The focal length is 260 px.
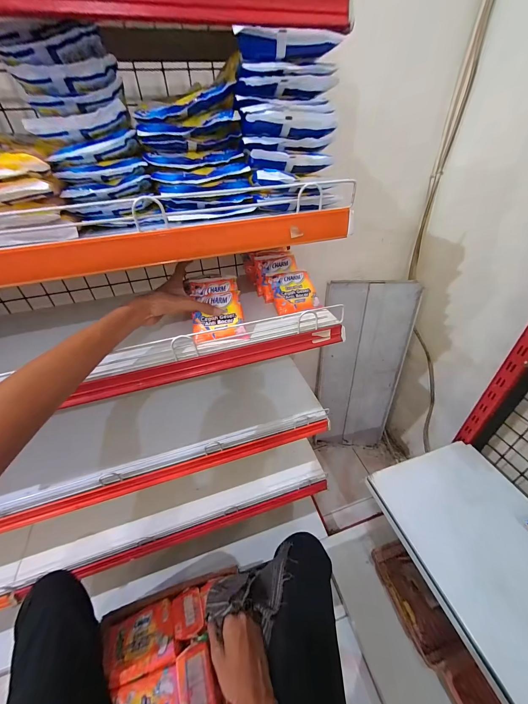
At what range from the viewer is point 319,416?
2.289 feet

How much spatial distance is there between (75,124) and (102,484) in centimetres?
64.5

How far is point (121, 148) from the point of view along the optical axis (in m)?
0.370

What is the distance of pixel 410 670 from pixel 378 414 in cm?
75.9

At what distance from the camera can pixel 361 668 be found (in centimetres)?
77.0

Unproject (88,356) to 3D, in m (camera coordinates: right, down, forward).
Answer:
(-0.242, 0.007, 0.363)

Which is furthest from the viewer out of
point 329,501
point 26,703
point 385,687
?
point 329,501

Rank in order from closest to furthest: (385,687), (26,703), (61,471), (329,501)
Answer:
(26,703) < (61,471) < (385,687) < (329,501)

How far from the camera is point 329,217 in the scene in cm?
42.5

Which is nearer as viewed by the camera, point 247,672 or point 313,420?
point 247,672

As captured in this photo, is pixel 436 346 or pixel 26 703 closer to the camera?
pixel 26 703

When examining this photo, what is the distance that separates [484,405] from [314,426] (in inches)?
18.05

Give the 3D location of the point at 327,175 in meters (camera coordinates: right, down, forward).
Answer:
(0.187, -0.519, 0.774)

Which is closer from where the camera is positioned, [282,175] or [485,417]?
[282,175]

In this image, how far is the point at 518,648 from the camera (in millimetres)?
494

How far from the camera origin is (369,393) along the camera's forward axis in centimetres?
114.3

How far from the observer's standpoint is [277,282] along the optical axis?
1.913 ft

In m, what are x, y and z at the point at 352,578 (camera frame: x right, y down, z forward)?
(0.292, 0.750, 0.872)

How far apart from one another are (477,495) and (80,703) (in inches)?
35.18

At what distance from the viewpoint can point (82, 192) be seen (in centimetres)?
37.0

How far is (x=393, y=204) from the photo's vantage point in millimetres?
871

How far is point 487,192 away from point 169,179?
31.69 inches

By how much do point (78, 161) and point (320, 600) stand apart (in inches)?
33.15
